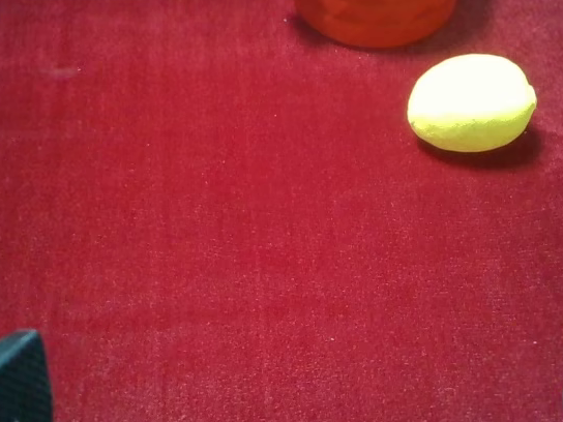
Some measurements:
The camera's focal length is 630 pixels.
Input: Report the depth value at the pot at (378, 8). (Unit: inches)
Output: Roughly 17.9 inches.
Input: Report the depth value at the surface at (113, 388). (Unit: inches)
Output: Roughly 14.2 inches.
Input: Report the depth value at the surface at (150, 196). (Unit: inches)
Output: Roughly 16.9 inches.
